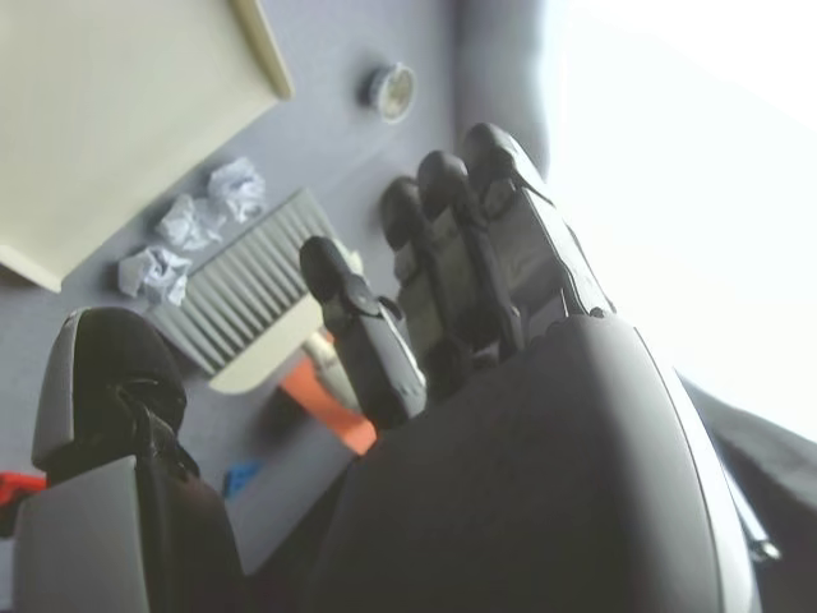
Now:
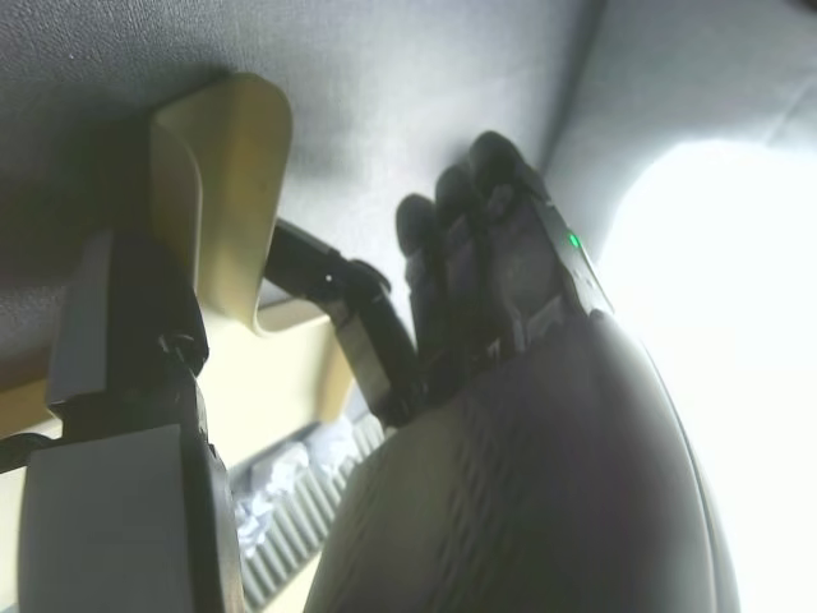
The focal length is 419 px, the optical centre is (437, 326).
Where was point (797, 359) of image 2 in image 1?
[776, 61]
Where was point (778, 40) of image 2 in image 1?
out of view
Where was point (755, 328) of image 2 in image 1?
[722, 28]
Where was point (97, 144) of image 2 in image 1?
out of view
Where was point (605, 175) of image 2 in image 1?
out of view
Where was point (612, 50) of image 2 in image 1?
out of view
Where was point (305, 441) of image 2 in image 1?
[207, 199]
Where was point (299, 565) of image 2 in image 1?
[256, 335]
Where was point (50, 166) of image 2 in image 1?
out of view
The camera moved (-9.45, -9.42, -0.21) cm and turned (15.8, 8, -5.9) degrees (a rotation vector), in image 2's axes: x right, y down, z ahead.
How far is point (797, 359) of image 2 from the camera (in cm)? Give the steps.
In image 1: (776, 61)
Lens distortion: small
Without the rotation = (776, 61) rotated by (-15.8, -8, 5.9) degrees = (675, 243)
Disparity in x = 675 − 797 = -122 px
Pixels from centre = 675 − 437 = 238 px
Depth = (focal length × move right − pixels from centre × move ahead) / disparity = (419 × (-9.45) − 238 × (-0.21)) / (-122) = (-3959.55 − (-49.98)) / (-122) = -3909.57 / (-122) = 32.0 cm
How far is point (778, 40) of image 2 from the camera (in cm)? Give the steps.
In image 1: out of view, so can't triangulate
Estimated depth ≈ 22.9 cm
